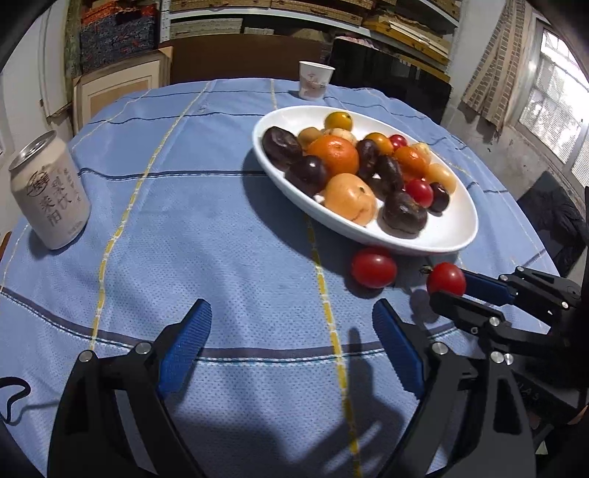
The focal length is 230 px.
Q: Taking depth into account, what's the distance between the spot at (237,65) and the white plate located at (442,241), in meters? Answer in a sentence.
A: A straight line from the spot at (237,65) to the white plate located at (442,241) would be 1.275 meters long.
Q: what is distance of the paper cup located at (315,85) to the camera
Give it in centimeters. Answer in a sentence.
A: The paper cup located at (315,85) sits 38.2 centimeters from the camera.
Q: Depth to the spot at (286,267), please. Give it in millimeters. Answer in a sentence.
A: Relative to the camera, the spot at (286,267) sits at a depth of 152 millimeters.
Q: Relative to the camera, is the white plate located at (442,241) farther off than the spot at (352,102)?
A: no
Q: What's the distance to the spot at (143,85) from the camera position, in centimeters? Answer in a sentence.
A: The spot at (143,85) lies at roughly 77.9 centimeters from the camera.
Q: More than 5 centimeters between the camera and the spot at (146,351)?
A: yes
